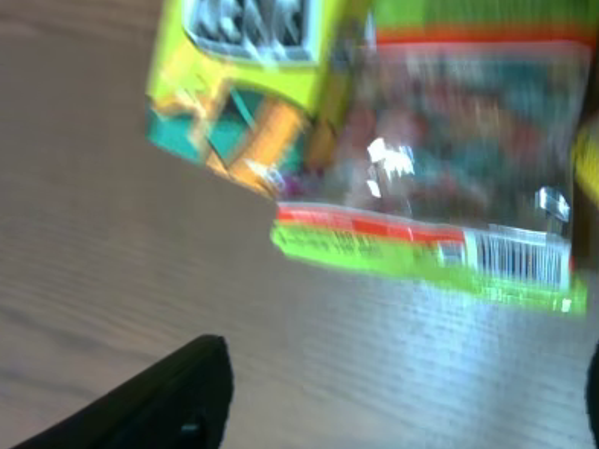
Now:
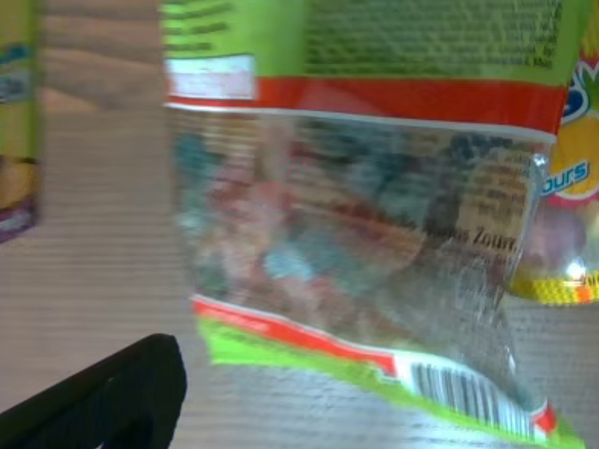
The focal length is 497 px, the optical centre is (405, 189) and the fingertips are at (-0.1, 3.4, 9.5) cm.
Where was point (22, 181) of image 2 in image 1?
[325, 142]
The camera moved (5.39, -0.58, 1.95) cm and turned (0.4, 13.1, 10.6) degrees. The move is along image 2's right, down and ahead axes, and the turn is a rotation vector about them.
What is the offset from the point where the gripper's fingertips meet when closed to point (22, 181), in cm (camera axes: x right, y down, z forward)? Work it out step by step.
In image 1: (325, 142)
Lens distortion: small
With the camera's turn undone = (325, 142) rotated by (-0.4, -13.1, -10.6) degrees = (195, 170)
Parallax in x = 195 − 22 = 173 px
Pixels from centre = 195 − 405 = -210 px
Depth = (focal length × move right − pixels from centre × move ahead) ÷ parallax = (497 × 5.39 − (-210) × 1.95) ÷ 173 = (2678.83 − (-409.5)) ÷ 173 = 3088.33 ÷ 173 = 17.9 cm
Right of the camera ≈ -14.0 cm
Down from the camera ≈ -0.3 cm
Offset = (right, down, depth) − fingertips = (-14.0, -0.3, 17.9) − (-0.1, 3.4, 9.5) = (-13.9, -3.7, 8.4) cm
Is that point where the fingertips would close? no
